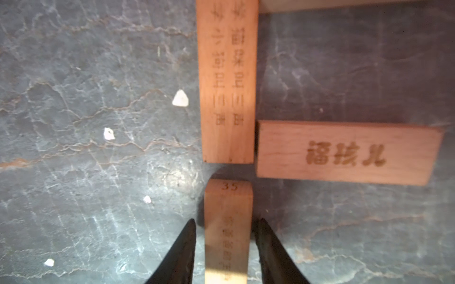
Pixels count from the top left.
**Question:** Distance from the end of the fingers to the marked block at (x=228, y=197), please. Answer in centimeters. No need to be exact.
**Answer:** The separation between the fingertips and the marked block at (x=228, y=197) measures 3 cm.

